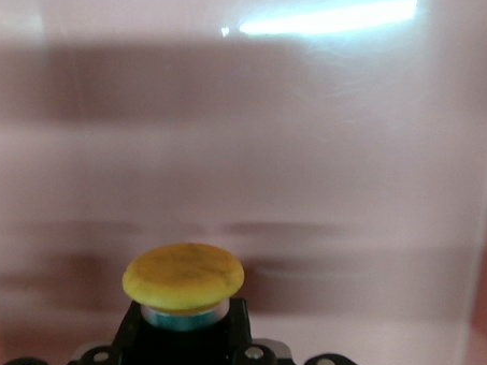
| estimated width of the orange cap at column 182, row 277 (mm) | 39 |
